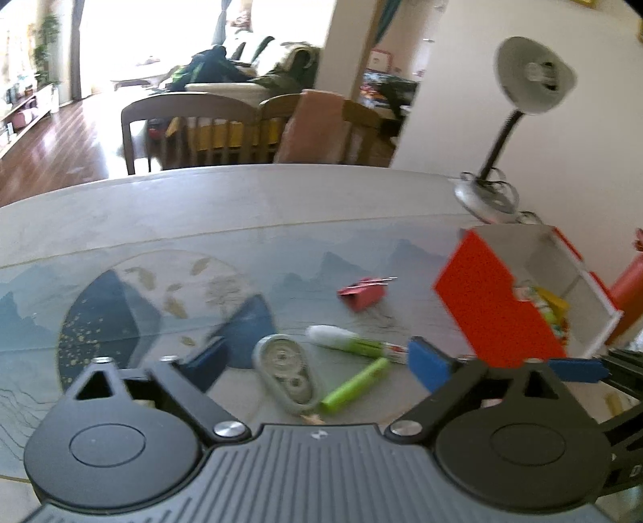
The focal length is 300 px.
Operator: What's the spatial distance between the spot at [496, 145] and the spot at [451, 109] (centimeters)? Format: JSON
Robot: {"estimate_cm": 41.9}
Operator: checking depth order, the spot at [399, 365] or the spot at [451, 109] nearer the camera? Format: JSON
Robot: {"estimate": "spot at [399, 365]"}
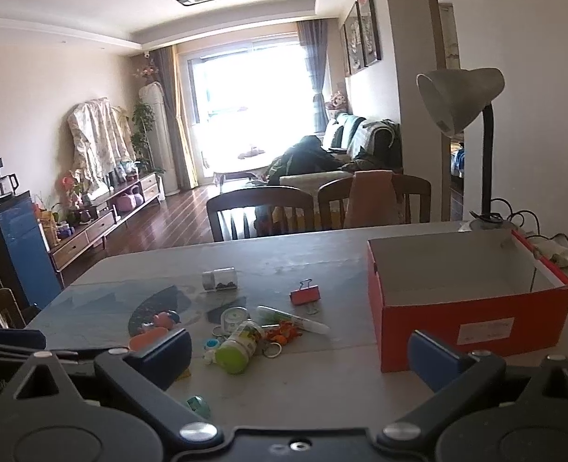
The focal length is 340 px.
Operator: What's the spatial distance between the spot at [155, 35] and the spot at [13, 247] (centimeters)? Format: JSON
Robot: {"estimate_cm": 354.1}
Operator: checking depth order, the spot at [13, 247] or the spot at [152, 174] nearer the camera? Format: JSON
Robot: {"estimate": "spot at [13, 247]"}
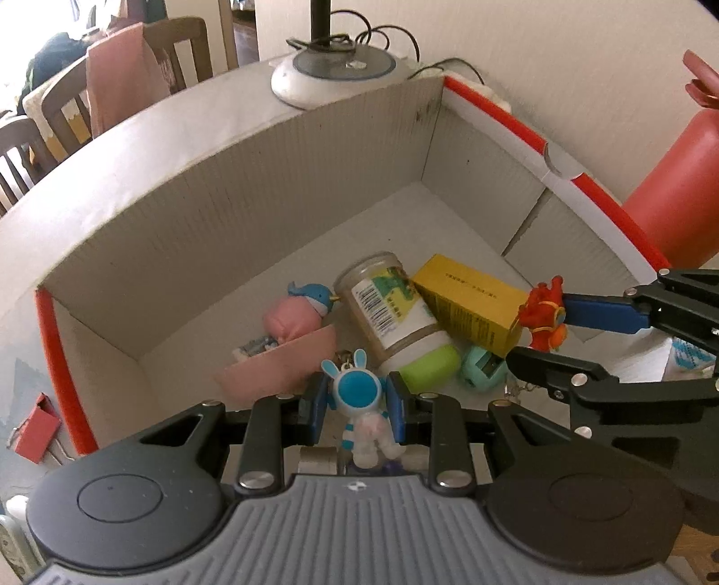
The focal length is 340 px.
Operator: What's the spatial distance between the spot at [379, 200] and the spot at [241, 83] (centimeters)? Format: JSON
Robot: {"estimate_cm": 27.6}
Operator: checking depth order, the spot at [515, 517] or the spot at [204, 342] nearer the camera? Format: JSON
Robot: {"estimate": "spot at [515, 517]"}
